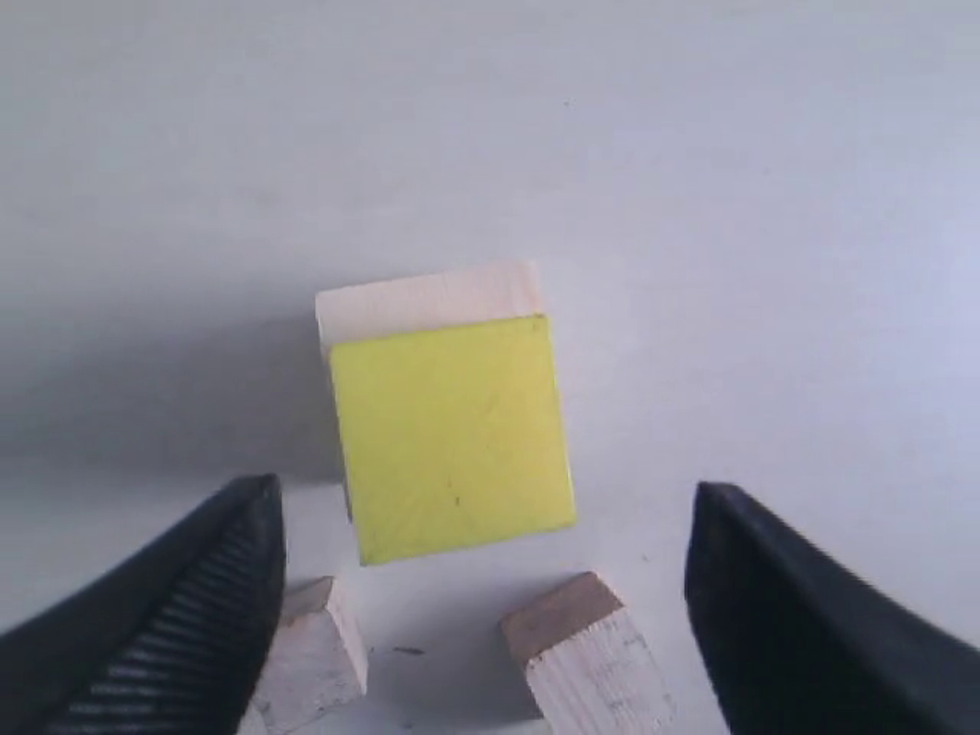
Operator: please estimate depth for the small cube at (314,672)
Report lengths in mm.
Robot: 293
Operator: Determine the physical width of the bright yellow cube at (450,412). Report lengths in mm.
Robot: 59
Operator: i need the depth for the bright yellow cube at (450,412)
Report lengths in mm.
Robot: 203
